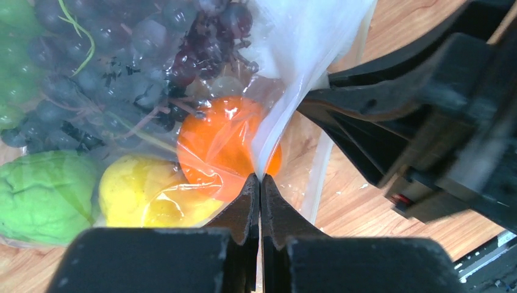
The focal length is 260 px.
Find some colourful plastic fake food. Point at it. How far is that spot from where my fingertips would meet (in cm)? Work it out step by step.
Where the fingertips would meet: at (260, 180), depth ≈ 14.9 cm
Colourful plastic fake food: at (149, 198), depth ≈ 16.6 cm
Ahead = object depth - fingertip depth = 16.6 - 14.9 = 1.7 cm
Right of the fingertips ≈ -7.0 cm
Down from the fingertips ≈ 1.4 cm
Distance = √(ahead² + right² + down²) = √(1.7² + (-7.0)² + 1.4²) = 7.3 cm
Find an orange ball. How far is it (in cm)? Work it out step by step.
Location: (216, 137)
Opposite edges: (207, 195), (227, 96)
Span in the image = √((227 - 207)² + (195 - 96)²) = 101 px
Real span ≈ 6.6 cm
Distance = focal length × real span / span in the image = 260 × 6.6 / 101 = 17.0 cm
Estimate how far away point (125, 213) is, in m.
0.17
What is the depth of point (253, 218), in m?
0.09
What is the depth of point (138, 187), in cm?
16.6
